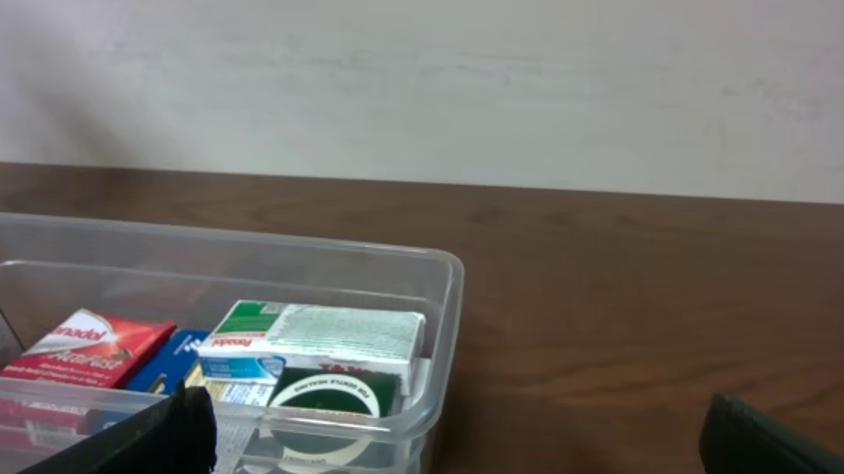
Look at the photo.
<question>Lateral shift needed to align the end effector with the container @ (134,270), in mm? Roughly is fine. Tell me briefly.</question>
<answer>I'd say 209 millimeters left.</answer>
<question>What is the depth gap between the gripper fingertips and the container @ (134,270), along the approach direction only, in mm? Roughly is fine. Tell me briefly.</question>
<answer>206 millimeters.</answer>
